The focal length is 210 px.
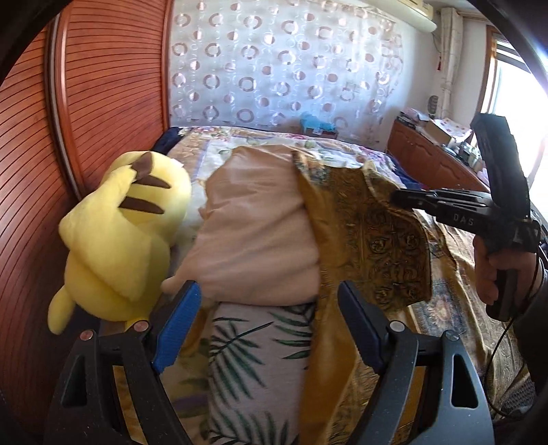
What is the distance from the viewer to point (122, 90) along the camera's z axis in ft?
1.477

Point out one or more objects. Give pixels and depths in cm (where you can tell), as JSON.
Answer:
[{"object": "leaf-print pillow", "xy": [253, 363], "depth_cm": 13.3}, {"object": "bed", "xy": [260, 140]}, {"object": "yellow plush toy", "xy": [120, 240], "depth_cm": 24.6}, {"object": "pale pink cloth", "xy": [257, 233], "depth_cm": 19.2}, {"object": "wooden slatted door", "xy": [103, 103]}, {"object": "gold patterned garment", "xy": [373, 236]}]

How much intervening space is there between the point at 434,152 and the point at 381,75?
858 mm

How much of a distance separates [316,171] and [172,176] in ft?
0.968

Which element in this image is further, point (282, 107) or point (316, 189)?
point (282, 107)

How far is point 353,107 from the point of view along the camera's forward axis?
5.266 feet

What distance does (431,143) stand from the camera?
4.192 ft

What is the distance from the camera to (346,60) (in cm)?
129.7

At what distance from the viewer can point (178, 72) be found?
131.6cm

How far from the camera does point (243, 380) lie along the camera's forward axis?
0.403 ft

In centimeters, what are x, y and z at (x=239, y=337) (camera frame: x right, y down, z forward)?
(-2.1, 8.1, 14.7)

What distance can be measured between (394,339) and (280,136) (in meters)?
1.231

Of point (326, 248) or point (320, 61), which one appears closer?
point (326, 248)

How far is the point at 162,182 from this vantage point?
36.7 centimetres

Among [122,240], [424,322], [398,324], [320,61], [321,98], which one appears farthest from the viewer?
[321,98]

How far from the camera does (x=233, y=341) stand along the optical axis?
144 mm

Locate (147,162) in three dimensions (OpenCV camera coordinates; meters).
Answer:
(-0.229, -0.130, 0.341)

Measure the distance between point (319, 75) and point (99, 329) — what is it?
2.067m
